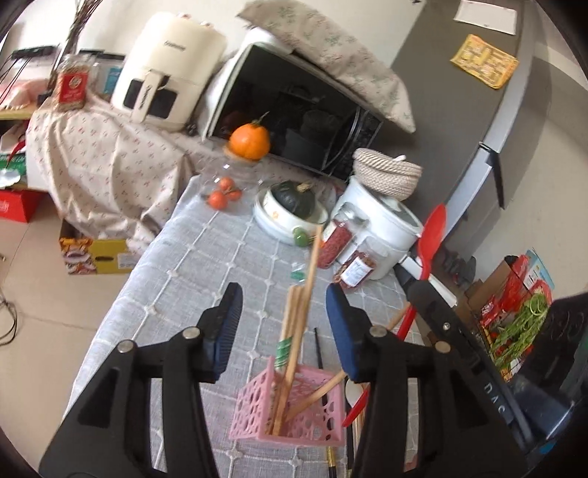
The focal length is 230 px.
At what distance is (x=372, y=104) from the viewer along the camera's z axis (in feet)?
1.71

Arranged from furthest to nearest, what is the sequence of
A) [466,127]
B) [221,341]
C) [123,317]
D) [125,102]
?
[466,127], [125,102], [123,317], [221,341]

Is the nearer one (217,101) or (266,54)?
(266,54)

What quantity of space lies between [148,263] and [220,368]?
0.28 meters

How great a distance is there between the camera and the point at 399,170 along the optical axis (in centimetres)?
43.1

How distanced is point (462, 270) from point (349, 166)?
223.7 cm

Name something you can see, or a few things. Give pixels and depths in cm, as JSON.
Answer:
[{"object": "pink basket", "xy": [253, 410], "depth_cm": 14.3}]

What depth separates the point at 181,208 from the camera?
0.43 m

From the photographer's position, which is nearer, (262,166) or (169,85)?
(169,85)

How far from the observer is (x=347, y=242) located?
0.47 metres

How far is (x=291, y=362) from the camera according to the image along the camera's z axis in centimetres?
16.1

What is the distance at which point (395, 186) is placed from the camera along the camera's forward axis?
45.3 cm

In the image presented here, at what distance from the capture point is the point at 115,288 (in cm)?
48.2

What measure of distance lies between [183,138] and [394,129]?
28.81 inches

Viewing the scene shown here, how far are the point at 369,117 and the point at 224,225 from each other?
498 mm

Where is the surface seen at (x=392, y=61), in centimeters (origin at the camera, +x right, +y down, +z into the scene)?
(45.9, -79.5, 72.4)

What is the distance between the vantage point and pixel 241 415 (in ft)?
0.54

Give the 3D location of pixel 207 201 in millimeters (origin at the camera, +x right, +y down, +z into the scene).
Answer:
(-182, -79, 454)
